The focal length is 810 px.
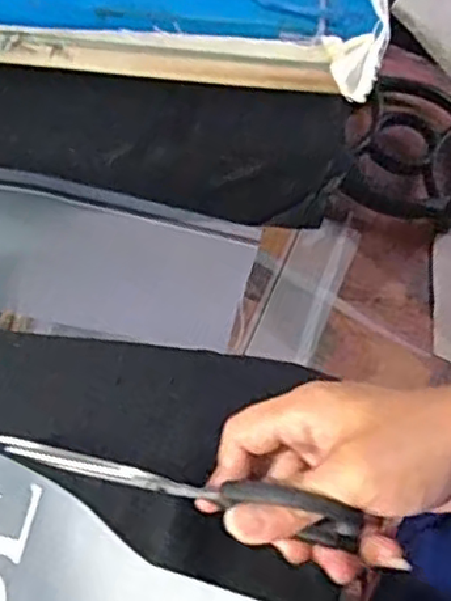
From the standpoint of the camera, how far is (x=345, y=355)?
147.8 cm

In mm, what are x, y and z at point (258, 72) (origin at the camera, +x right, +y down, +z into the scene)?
(19, -129, 443)

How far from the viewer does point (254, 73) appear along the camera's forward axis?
0.45 metres

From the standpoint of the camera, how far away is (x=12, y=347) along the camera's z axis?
457mm

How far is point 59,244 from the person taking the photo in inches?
23.50

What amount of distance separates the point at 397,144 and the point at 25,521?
1.33 m

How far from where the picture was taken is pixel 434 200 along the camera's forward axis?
1549 millimetres

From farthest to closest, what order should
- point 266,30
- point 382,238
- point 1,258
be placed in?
point 382,238 → point 1,258 → point 266,30

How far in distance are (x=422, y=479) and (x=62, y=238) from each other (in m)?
0.34

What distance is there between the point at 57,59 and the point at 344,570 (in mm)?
304

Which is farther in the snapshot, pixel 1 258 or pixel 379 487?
pixel 1 258

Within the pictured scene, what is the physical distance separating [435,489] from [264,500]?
0.07 metres

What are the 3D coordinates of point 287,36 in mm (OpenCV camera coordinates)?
(33, -140, 413)

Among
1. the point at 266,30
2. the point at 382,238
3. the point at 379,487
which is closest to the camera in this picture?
the point at 379,487

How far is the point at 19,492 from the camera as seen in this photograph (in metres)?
0.43

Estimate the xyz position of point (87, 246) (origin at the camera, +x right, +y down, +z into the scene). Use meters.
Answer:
(-0.104, -0.041, 0.603)

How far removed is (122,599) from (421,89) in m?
1.47

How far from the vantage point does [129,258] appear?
61.4 centimetres

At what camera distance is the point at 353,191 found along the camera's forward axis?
5.108 feet

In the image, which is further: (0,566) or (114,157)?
(114,157)

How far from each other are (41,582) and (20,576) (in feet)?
0.04

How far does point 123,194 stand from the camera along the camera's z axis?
0.61 meters

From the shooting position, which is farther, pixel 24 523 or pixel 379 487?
pixel 24 523
